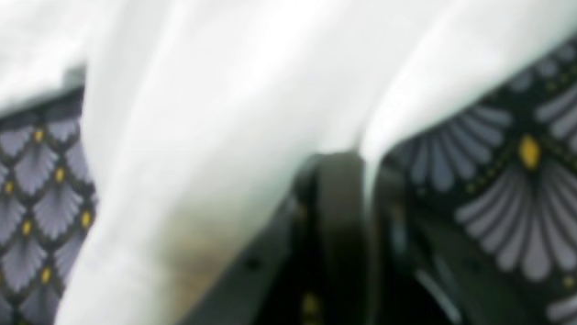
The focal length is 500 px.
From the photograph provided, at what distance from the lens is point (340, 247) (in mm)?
95

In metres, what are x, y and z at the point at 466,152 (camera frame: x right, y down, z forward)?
(0.036, -0.002, 0.099)

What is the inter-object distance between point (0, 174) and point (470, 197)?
0.255m

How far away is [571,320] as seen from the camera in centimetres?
8.3

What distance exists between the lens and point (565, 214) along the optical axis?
87 millimetres

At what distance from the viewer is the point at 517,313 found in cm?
6.8

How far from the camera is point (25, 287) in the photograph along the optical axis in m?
0.235

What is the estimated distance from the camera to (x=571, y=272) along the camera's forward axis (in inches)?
3.32

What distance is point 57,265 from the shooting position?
0.225m

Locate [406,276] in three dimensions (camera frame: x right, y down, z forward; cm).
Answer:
(2.2, 2.1, 8.8)

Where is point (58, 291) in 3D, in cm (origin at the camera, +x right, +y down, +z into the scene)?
(-9.4, 5.4, 22.0)

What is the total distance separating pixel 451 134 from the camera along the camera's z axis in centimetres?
9.8

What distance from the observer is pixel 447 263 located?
3.13 inches
